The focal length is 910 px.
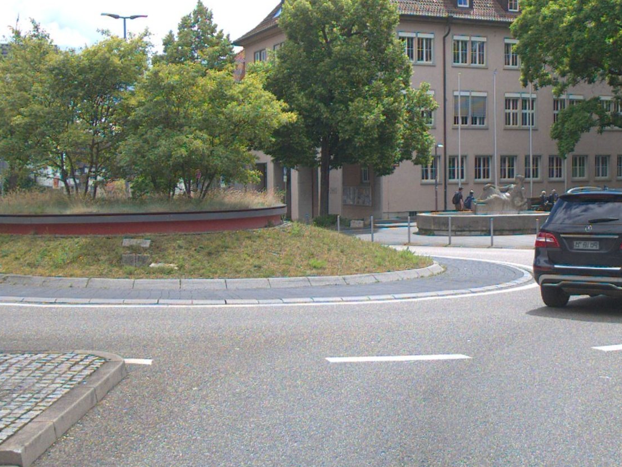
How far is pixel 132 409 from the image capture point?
22.0 ft

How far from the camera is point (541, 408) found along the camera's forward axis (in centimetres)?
690

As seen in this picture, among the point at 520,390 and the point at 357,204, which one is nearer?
the point at 520,390

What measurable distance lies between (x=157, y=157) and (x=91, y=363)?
10853 mm

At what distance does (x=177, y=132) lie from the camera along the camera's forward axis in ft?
61.4

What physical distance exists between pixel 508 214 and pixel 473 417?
99.5 ft

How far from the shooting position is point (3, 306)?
13.3m

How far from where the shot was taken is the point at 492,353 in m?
9.36

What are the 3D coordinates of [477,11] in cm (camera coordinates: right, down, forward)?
(1053, -1331, 5658)

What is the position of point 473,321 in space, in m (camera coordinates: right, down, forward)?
(2.12, 1.09, 11.89)

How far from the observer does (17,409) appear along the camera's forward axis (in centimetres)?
613

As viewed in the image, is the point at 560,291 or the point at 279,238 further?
the point at 279,238

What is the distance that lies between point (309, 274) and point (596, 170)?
47.5 metres

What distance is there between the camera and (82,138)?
62.5 feet

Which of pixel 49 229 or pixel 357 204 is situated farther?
pixel 357 204

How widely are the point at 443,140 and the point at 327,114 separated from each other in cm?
1535

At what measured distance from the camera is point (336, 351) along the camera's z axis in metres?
9.32

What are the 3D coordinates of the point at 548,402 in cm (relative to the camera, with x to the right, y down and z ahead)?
(186, 126, 710)

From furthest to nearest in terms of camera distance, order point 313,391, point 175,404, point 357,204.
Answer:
point 357,204, point 313,391, point 175,404

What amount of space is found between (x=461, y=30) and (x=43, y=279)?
43.8 meters

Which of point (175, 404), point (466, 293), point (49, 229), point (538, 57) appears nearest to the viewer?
point (175, 404)

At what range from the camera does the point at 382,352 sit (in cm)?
936

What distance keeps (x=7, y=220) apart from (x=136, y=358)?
10692mm
